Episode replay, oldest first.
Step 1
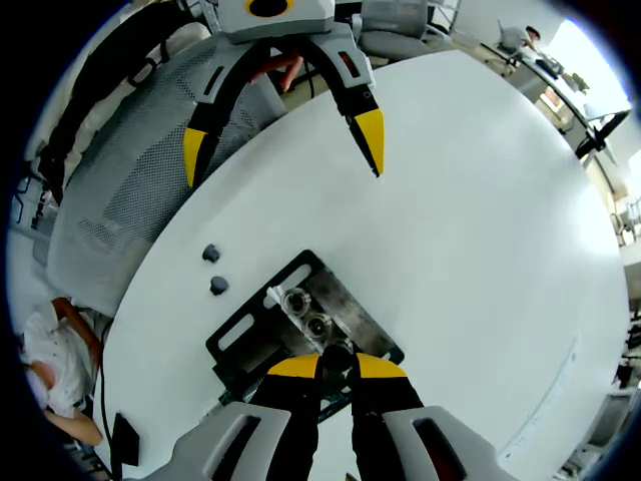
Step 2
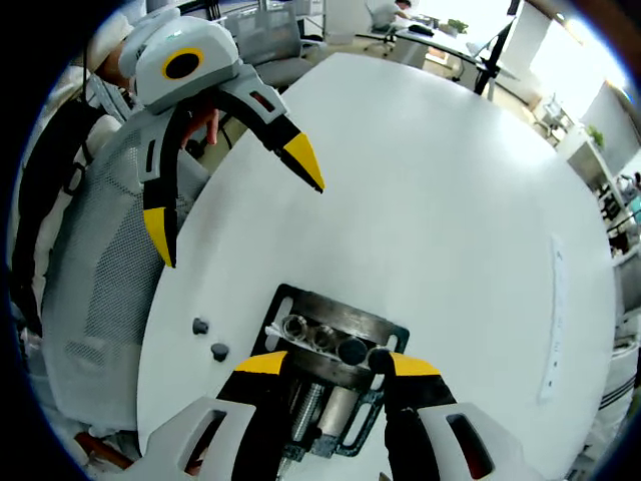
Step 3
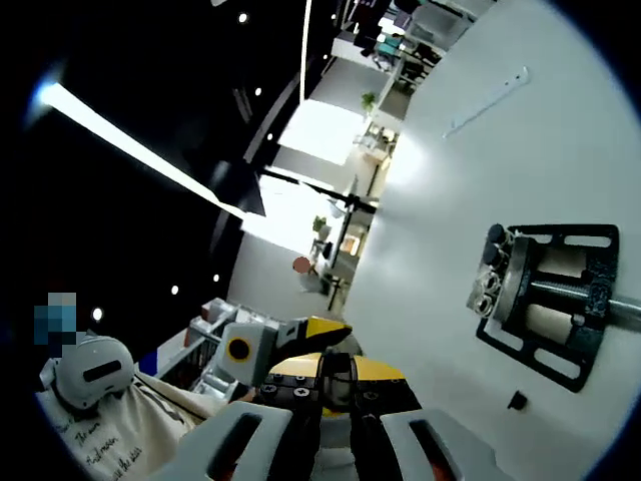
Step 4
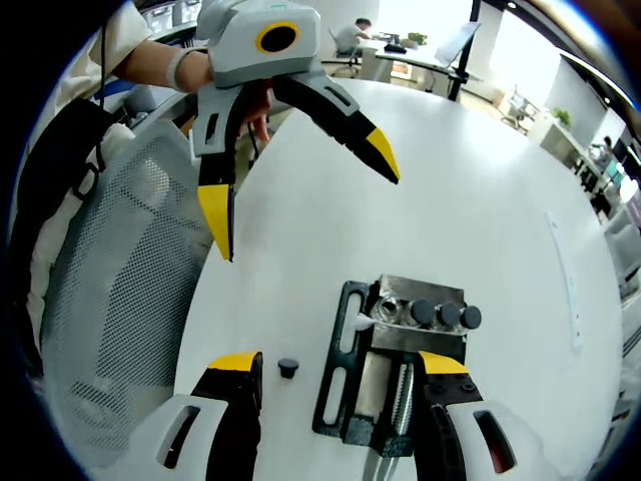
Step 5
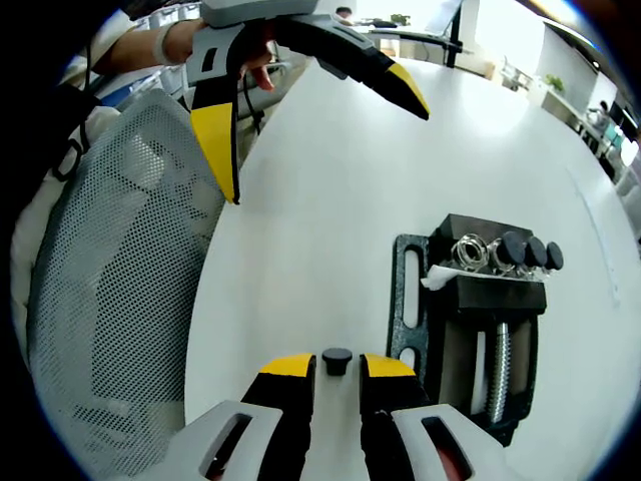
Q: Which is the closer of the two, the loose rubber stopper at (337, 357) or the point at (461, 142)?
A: I'd say the loose rubber stopper at (337, 357).
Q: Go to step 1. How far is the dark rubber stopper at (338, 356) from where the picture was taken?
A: Around 0.117 m.
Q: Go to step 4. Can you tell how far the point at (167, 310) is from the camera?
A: Its depth is about 0.201 m.
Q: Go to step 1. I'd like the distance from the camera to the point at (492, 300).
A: That's 0.181 m.
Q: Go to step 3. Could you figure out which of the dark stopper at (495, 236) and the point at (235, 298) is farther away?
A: The point at (235, 298) is more distant.
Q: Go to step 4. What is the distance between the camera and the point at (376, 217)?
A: Around 0.251 m.
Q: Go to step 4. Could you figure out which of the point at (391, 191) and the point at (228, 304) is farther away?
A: The point at (391, 191) is more distant.
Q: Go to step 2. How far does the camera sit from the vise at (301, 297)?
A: It's 0.166 m away.
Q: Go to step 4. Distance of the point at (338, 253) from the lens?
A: Maybe 0.228 m.
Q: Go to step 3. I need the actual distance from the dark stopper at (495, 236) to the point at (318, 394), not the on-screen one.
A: About 0.190 m apart.
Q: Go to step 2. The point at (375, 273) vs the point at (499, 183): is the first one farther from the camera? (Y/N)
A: N.
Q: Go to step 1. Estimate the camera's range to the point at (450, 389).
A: It's about 0.165 m away.
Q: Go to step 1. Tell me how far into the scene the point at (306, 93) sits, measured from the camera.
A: Its depth is about 1.217 m.
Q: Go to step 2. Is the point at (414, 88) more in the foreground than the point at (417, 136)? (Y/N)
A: N.
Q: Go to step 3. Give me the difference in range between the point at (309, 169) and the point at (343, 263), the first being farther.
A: About 2.041 m.
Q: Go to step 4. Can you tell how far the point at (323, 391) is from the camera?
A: Its depth is about 0.162 m.
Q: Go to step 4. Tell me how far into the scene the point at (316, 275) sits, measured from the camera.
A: About 0.217 m from the camera.
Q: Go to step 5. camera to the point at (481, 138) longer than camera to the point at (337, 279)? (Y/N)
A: Y.
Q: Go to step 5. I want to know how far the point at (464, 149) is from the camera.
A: Depth: 0.207 m.
